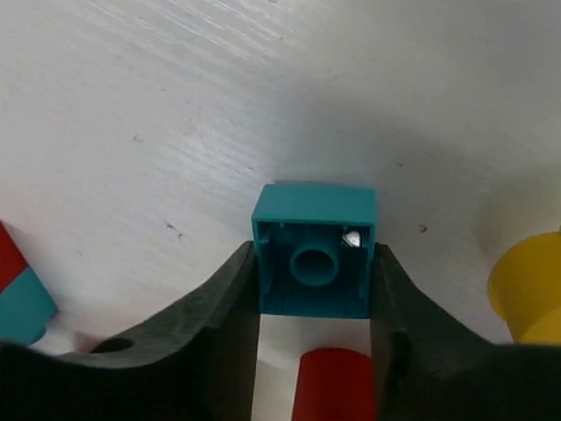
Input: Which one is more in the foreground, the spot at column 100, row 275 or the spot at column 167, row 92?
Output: The closer one is the spot at column 167, row 92.
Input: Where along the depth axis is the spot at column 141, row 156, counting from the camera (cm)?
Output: Roughly 14.8 centimetres.
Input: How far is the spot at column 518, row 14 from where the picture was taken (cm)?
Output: Around 11.4 centimetres.
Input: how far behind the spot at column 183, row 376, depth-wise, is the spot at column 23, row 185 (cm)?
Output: 8.6 centimetres behind.
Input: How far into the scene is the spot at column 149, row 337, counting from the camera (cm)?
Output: Close to 8.2 centimetres.
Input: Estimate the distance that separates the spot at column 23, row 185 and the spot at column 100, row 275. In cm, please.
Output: About 3.7 centimetres.
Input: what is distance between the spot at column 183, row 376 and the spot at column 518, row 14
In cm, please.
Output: They're about 11.0 centimetres apart.
